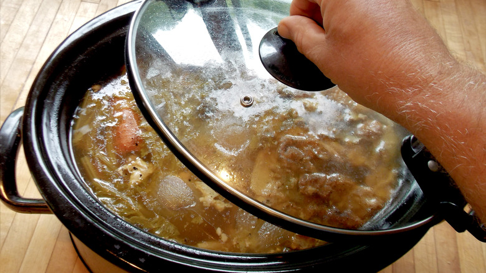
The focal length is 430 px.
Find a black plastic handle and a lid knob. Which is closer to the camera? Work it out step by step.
Black plastic handle: at (440, 189), depth ≈ 27.2 cm
Lid knob: at (290, 64), depth ≈ 30.2 cm
Comparison: 27.2 < 30.2
Closer to the camera: black plastic handle
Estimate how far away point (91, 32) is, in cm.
36.4
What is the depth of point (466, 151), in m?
0.233
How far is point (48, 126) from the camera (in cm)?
32.4
